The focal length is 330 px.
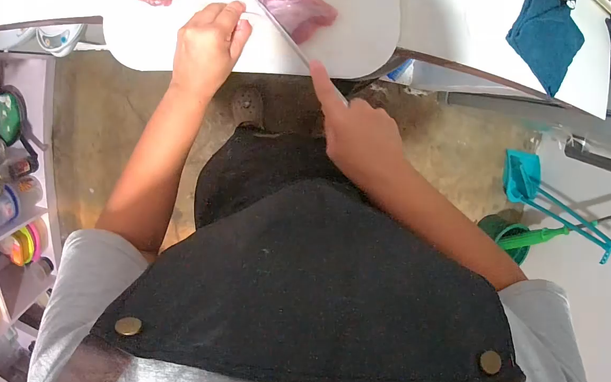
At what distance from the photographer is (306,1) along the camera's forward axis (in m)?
0.30

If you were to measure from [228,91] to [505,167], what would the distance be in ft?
4.24

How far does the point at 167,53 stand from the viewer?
334 mm

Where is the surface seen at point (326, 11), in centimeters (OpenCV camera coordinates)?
(2.6, -19.5, 31.7)

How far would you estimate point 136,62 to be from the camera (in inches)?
13.09

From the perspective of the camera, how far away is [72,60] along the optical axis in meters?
1.04

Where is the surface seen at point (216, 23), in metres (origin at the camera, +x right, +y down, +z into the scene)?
(-0.088, -0.165, 0.283)

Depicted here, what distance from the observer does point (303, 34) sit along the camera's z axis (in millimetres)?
332

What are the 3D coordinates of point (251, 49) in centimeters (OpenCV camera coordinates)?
(-6.1, -16.2, 34.6)

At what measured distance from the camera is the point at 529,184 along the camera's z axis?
130.8cm

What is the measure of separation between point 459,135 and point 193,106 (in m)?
1.32

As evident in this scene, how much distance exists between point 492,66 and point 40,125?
1564mm

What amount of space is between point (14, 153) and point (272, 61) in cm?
132.1

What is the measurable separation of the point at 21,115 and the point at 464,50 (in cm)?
155.2

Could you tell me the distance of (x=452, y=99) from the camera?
1240mm

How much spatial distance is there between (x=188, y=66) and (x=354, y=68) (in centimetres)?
19.1

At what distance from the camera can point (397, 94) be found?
125.1 cm

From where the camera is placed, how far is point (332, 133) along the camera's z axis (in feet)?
1.07
